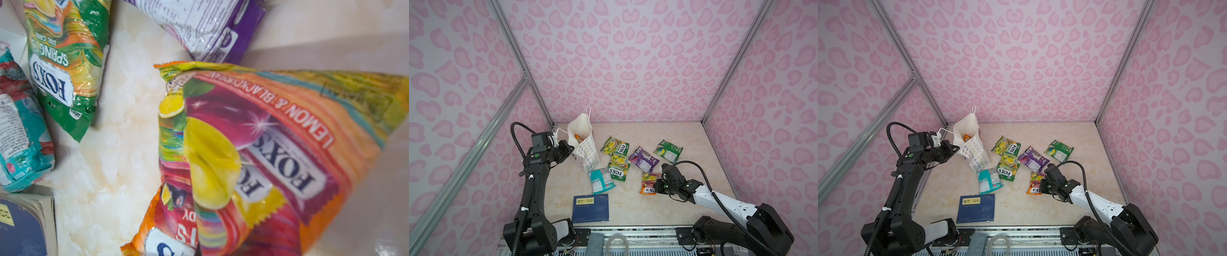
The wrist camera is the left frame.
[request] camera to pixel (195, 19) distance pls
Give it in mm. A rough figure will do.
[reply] 122 mm
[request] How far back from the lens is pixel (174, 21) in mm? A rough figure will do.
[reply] 129 mm
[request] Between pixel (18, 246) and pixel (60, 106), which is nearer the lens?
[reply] pixel (60, 106)
